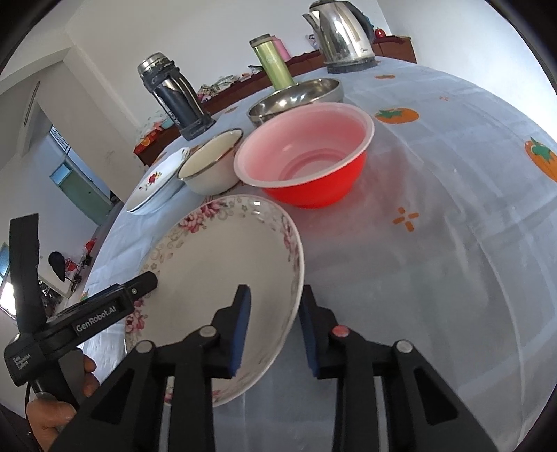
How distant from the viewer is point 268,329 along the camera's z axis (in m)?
0.121

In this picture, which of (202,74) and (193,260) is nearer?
(193,260)

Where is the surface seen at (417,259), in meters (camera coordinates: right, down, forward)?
(0.089, 0.013, 0.109)

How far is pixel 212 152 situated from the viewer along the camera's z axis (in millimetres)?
289

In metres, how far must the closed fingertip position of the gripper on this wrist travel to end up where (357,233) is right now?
0.072

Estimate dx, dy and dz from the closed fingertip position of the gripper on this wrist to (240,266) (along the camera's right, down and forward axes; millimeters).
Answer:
(-26, -14, 36)

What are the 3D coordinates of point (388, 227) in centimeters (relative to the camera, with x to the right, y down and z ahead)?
(8.0, -0.7, 13.2)

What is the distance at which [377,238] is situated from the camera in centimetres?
13.2

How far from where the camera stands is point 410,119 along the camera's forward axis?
192 mm

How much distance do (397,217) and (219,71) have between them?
2.769 meters

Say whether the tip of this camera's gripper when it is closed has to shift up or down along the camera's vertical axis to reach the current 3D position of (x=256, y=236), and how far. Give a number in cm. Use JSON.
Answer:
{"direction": "up", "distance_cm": 3.7}

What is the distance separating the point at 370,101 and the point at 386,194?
0.222m

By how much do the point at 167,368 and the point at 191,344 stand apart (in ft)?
0.048

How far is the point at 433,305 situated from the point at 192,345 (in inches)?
4.76

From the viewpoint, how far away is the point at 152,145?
7.354 feet

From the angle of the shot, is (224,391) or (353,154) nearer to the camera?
(224,391)

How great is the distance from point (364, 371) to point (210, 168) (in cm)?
22.6

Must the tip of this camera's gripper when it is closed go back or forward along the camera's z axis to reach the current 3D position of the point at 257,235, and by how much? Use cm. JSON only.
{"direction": "forward", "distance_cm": 3.9}

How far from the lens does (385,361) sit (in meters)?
0.062

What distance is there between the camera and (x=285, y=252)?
0.140 metres

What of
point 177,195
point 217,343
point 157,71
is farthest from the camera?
point 157,71

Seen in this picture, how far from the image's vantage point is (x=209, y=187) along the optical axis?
245 millimetres

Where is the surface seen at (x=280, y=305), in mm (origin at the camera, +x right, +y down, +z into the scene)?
(5, 41, 126)

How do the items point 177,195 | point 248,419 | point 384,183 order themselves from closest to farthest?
point 248,419 < point 384,183 < point 177,195

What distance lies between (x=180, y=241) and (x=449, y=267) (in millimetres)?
229

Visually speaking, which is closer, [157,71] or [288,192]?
[288,192]

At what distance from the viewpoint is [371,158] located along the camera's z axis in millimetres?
181
